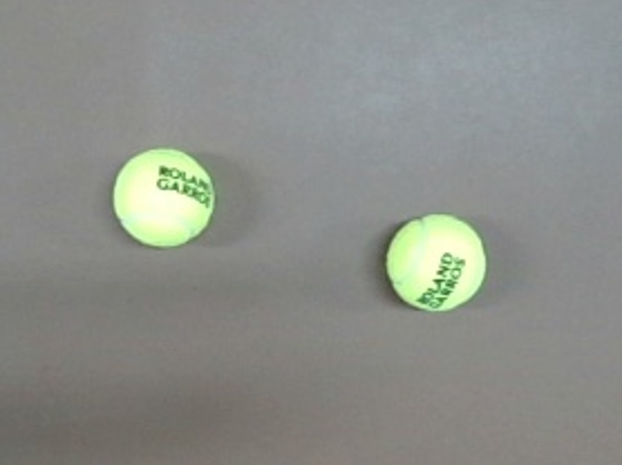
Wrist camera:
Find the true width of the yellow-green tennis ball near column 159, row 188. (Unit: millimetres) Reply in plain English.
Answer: In reality, the yellow-green tennis ball near column 159, row 188 is 66mm wide.
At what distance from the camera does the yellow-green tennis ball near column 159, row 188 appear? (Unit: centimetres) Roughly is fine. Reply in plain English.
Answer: Relative to the camera, the yellow-green tennis ball near column 159, row 188 sits at a depth of 58cm.
